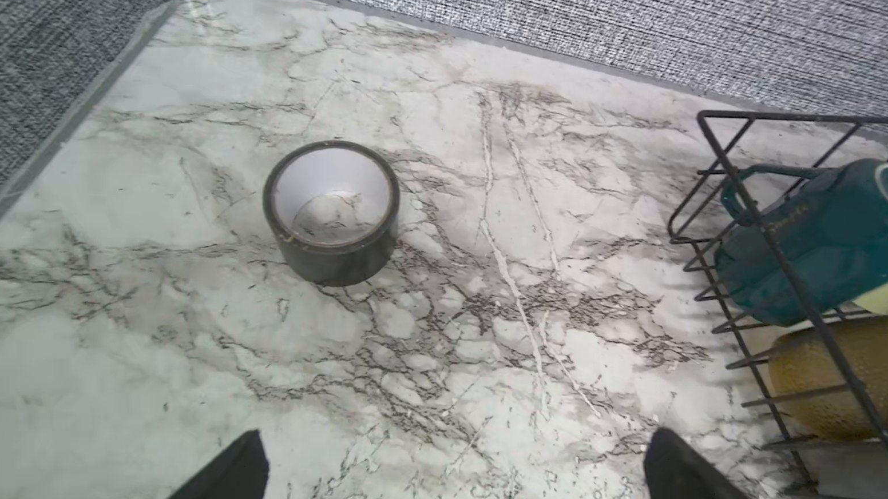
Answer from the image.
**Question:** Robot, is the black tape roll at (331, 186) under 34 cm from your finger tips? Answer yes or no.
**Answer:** yes

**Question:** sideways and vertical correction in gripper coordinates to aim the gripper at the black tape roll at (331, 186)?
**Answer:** left by 9.8 cm, then down by 2.3 cm

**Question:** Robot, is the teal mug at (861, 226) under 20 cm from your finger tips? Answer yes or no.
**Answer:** no

